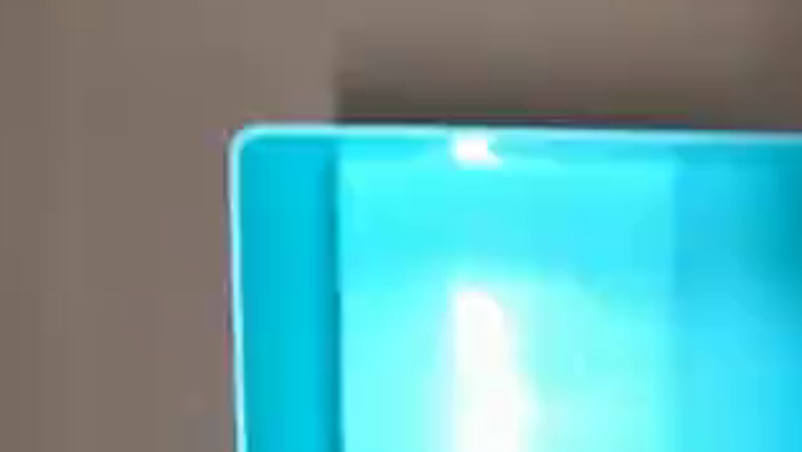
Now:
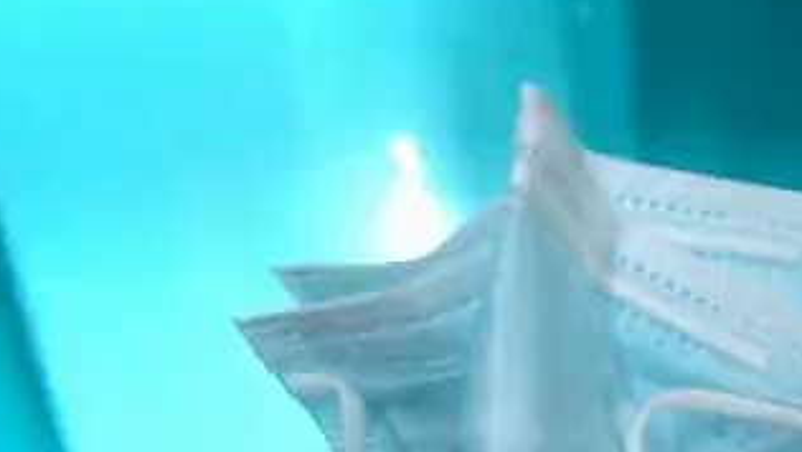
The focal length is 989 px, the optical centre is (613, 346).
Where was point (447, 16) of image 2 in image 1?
[583, 206]
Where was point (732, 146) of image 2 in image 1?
[717, 281]
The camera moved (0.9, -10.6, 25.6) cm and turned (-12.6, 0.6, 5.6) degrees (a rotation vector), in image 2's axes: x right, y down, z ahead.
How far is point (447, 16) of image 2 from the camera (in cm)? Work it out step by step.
In image 1: (583, 206)
Lens distortion: small
With the camera's turn undone = (583, 206) rotated by (12.6, -0.6, -5.6) degrees = (545, -22)
Disparity in x = 545 - 447 = 98 px
Pixels from centre = 545 - 613 = -68 px
Depth = (focal length * move right - pixels from centre * move ahead) / disparity = (989 * 0.9 - (-68) * 25.6) / 98 = (890.1 - (-1740.8)) / 98 = 2630.9 / 98 = 26.8 cm
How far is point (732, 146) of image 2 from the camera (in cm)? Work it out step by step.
In image 1: (717, 281)
Lens distortion: small
With the camera's turn undone = (717, 281) rotated by (12.6, -0.6, -5.6) degrees = (693, 46)
Disparity in y = 46 - 146 = -100 px
Pixels from centre = 46 - 346 = -300 px
Depth = (focal length * move down - pixels from centre * move ahead) / disparity = (989 * (-10.6) - (-300) * 25.6) / (-100) = (-10483.4 - (-7680)) / (-100) = -2803.4 / (-100) = 28.0 cm
